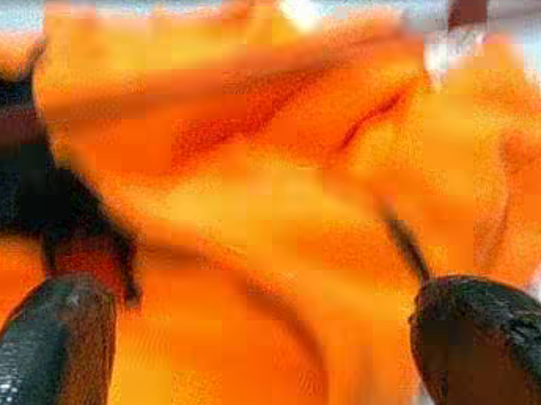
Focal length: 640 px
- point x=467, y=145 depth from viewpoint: 22.6 cm
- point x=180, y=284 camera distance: 17.7 cm
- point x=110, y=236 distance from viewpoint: 18.7 cm
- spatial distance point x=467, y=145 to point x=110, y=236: 12.6 cm
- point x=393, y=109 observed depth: 26.6 cm
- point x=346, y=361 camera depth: 14.7 cm
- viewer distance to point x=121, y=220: 18.9 cm
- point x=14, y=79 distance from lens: 23.1 cm
